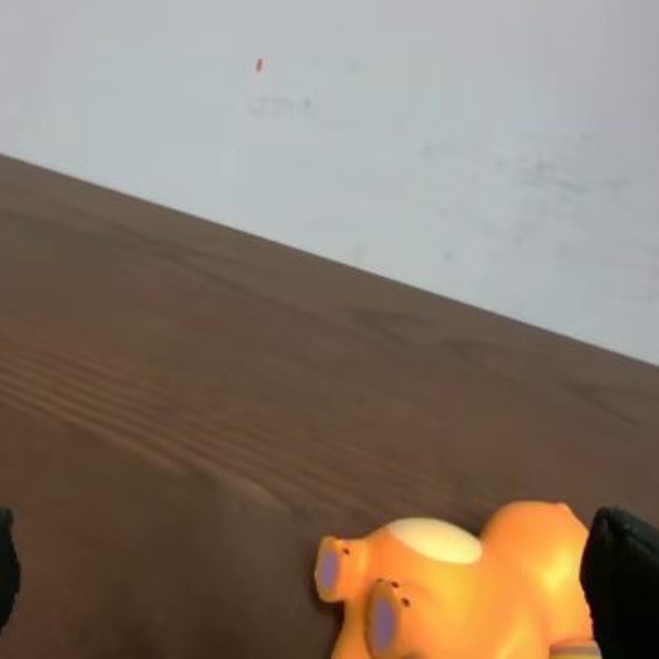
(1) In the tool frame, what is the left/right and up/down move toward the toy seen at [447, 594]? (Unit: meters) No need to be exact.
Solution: 0.06 to the right, then 0.11 down
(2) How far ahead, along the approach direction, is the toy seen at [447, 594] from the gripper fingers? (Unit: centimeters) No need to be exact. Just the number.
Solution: 8
